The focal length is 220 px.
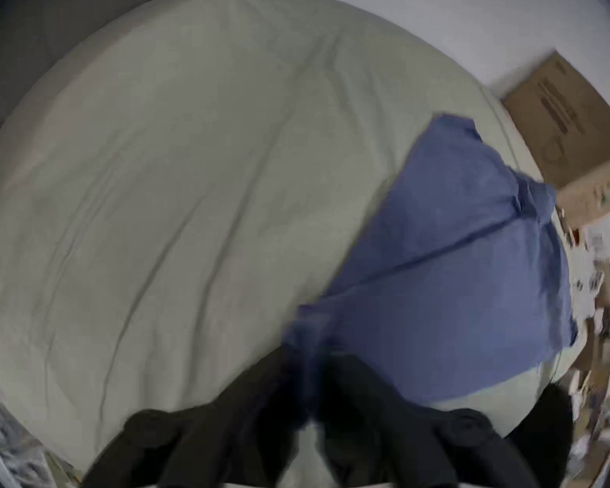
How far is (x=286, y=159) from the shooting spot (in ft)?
0.471

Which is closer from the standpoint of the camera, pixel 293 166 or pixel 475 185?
pixel 293 166

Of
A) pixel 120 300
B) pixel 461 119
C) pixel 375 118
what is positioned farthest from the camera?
pixel 461 119

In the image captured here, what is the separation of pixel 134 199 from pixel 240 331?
0.331 feet

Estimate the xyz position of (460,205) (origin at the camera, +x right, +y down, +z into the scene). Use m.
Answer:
(0.156, -0.040, 0.186)

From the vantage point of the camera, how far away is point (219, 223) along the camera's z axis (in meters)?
0.118

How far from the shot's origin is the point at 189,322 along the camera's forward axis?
0.099 m

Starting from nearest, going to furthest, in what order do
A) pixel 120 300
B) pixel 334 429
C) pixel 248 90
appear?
pixel 334 429
pixel 120 300
pixel 248 90

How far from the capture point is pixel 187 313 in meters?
0.099

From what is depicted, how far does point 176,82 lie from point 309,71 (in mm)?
134

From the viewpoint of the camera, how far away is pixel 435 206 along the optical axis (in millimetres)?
178

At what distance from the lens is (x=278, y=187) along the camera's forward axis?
135 mm

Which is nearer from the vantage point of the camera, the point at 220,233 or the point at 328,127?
the point at 220,233

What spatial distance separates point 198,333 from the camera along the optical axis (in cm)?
9.9

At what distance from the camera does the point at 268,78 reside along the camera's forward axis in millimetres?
168

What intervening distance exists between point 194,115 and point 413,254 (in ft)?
0.648

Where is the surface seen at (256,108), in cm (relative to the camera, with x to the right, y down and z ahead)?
(-3.8, -10.8, 15.2)

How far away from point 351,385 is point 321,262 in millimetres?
75

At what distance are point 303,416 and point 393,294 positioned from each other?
0.323 ft

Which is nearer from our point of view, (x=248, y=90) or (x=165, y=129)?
(x=165, y=129)

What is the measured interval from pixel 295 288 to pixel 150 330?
3.25 inches

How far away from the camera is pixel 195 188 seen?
0.120m

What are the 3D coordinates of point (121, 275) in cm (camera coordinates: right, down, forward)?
(-10.0, 1.7, 9.4)
